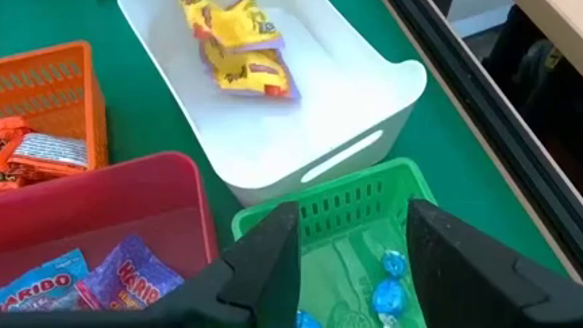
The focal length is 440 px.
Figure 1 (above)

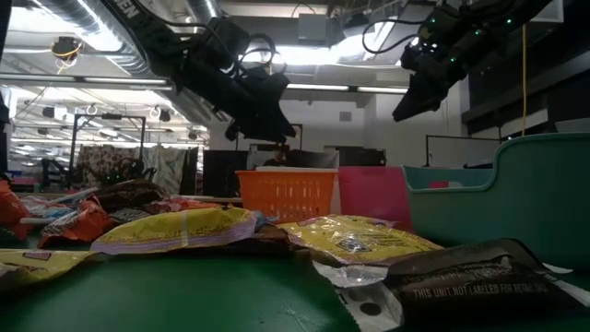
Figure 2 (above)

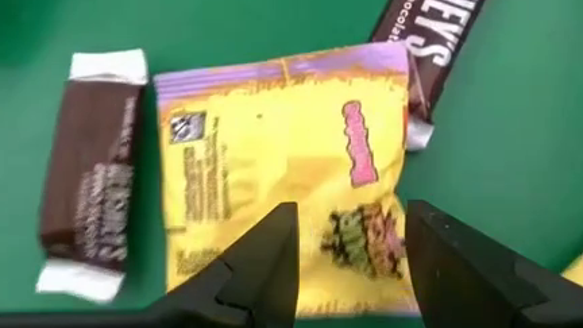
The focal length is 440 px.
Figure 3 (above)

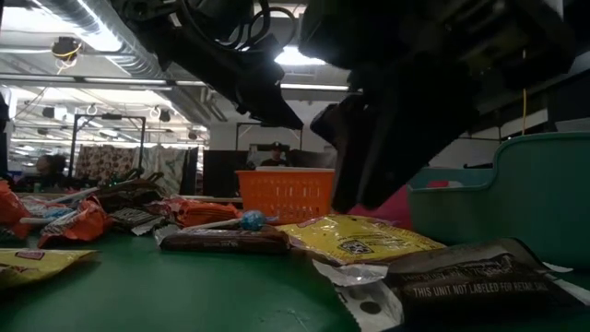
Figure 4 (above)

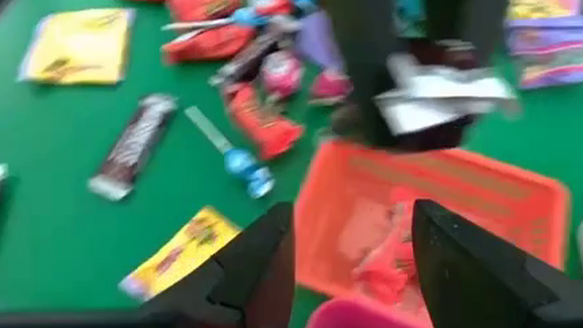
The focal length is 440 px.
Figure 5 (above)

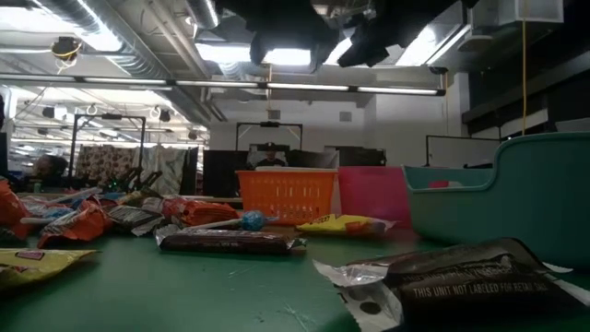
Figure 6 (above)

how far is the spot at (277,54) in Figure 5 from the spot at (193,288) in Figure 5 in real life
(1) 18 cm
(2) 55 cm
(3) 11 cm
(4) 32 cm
(4) 32 cm
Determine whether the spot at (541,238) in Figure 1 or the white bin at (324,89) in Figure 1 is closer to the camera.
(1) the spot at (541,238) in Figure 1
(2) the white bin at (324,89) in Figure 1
(1) the spot at (541,238) in Figure 1
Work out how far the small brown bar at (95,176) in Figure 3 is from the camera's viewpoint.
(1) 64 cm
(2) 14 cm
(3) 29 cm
(2) 14 cm
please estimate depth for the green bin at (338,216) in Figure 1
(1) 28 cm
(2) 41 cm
(1) 28 cm
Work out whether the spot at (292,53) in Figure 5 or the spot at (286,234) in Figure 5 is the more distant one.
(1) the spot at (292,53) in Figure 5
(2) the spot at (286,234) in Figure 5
(1) the spot at (292,53) in Figure 5
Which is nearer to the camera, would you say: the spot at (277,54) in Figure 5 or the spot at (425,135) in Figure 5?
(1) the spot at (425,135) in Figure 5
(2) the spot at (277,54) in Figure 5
(1) the spot at (425,135) in Figure 5
